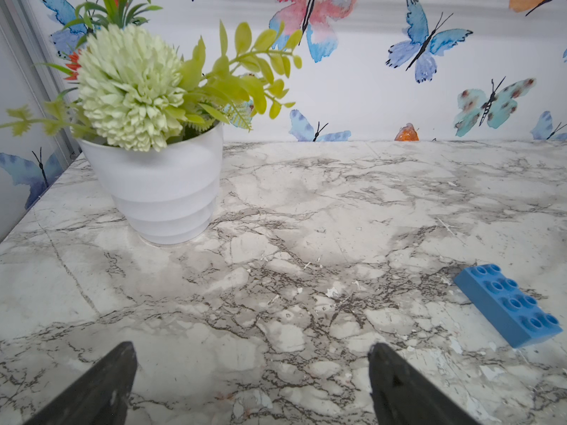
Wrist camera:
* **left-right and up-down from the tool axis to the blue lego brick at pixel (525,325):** 218 mm to the right, then 69 mm down
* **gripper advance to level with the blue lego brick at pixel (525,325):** 69 mm
